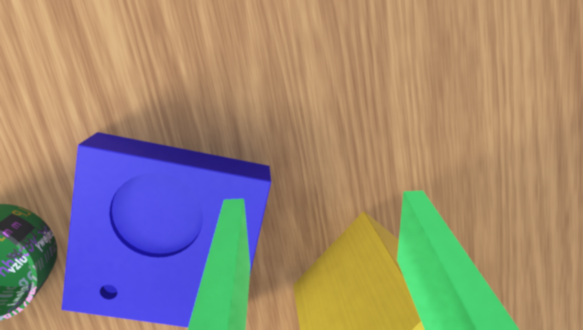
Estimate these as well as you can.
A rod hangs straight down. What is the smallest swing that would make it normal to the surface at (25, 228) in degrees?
88
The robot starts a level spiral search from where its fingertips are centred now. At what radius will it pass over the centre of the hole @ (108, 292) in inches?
4
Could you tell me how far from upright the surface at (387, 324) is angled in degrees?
0
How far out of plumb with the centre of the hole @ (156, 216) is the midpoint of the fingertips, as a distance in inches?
3
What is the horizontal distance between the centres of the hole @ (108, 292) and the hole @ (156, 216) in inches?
2
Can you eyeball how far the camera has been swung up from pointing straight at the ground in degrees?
18
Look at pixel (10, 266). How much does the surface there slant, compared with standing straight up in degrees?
90
